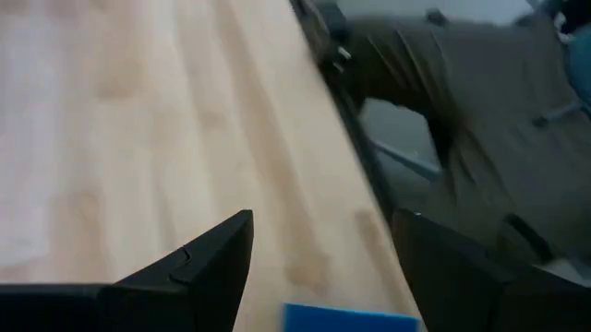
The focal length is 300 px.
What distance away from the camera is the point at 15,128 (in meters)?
0.282

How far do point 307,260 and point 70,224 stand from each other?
203 mm

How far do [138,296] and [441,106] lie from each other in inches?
26.71

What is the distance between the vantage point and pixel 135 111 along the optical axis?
0.299 m

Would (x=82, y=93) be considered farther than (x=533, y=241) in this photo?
No

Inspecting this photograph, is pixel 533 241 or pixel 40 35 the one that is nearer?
pixel 40 35

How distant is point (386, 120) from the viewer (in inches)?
49.09

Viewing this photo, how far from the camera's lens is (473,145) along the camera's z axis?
55.1 cm

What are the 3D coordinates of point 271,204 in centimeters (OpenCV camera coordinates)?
(-2.4, 3.2, 27.1)

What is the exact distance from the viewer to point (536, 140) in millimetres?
523

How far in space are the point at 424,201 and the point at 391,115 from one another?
2.657ft

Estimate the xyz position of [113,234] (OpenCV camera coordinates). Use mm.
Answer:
(-156, 56, 250)

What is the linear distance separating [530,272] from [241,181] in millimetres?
239

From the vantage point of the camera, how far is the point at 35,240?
0.243m

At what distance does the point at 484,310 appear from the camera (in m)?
0.062

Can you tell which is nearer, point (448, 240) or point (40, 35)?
point (448, 240)

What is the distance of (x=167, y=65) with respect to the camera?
326 mm
